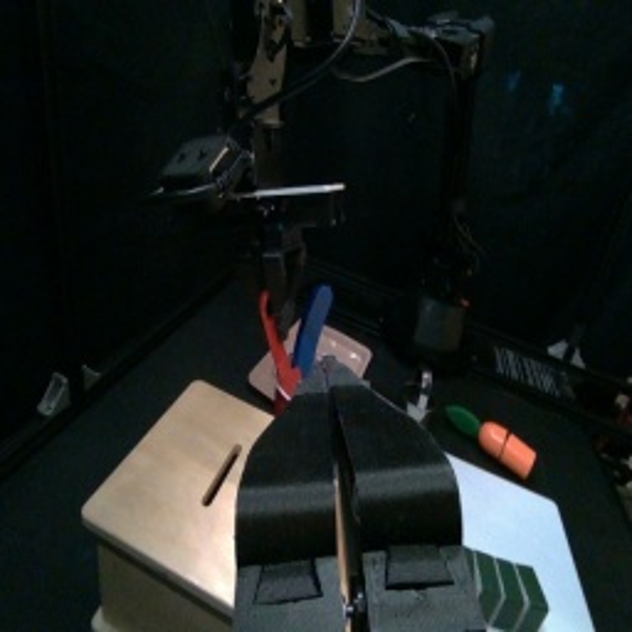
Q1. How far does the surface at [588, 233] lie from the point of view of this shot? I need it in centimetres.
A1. Roughly 77.5 centimetres from the viewpoint.

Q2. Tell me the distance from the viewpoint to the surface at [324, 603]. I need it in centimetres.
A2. The surface at [324, 603] sits about 6.5 centimetres away.

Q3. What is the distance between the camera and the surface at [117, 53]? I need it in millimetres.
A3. Around 422 millimetres.

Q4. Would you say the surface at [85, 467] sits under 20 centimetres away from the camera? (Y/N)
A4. N

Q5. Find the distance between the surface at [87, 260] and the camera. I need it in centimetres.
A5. Somewhere near 44.1 centimetres.

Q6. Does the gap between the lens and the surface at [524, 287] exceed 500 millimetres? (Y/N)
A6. Y

